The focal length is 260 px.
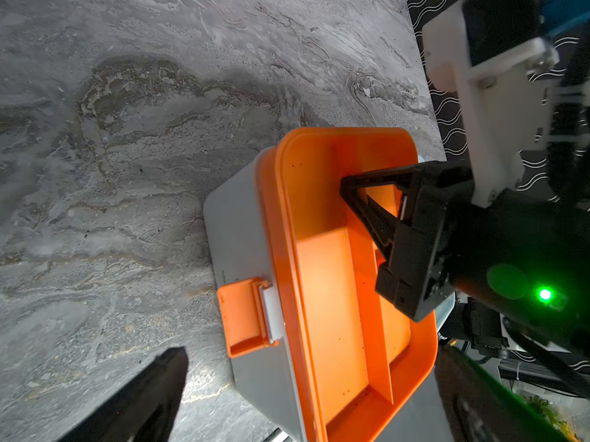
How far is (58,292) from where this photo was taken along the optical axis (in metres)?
0.220

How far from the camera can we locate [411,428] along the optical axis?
43.0cm

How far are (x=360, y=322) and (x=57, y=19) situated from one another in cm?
36.4

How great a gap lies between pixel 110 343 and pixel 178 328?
0.051 meters

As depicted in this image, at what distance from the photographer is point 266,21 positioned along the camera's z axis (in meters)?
0.380

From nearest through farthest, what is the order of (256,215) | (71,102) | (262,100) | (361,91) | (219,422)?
1. (256,215)
2. (71,102)
3. (219,422)
4. (262,100)
5. (361,91)

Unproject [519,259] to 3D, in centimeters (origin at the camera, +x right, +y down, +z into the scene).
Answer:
(9.7, 1.6, 10.7)

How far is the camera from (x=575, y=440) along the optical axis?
2.062 ft

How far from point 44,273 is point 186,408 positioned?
159 mm

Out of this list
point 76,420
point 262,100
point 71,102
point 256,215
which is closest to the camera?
point 256,215

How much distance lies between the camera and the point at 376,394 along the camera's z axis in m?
0.233

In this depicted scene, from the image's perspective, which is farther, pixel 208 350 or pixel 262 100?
pixel 262 100

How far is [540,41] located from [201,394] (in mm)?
334

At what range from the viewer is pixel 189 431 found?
0.255 meters

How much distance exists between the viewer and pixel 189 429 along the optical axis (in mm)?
256

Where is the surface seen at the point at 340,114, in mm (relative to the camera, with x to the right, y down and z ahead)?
(80, -172, 445)

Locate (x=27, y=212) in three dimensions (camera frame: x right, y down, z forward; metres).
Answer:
(-0.200, -0.006, 0.216)

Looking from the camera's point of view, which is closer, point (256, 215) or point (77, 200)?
point (256, 215)

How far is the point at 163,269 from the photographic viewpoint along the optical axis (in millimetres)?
262

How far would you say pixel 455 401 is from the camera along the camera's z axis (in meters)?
0.090

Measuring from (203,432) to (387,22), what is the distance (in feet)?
2.523

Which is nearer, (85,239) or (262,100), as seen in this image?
(85,239)

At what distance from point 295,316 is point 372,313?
0.090m
